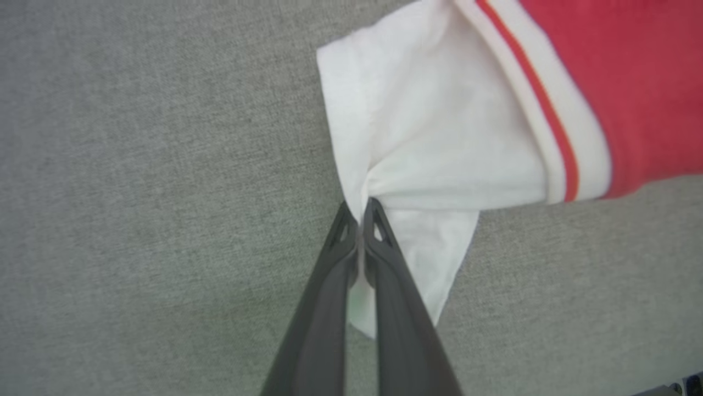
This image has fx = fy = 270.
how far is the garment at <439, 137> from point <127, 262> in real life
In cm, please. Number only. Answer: 14.1
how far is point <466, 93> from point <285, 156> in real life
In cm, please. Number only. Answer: 7.6
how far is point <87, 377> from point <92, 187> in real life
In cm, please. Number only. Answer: 9.2
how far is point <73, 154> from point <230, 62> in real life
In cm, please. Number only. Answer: 8.1
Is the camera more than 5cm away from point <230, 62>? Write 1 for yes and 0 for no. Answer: 1
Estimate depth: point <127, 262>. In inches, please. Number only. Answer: 4.4
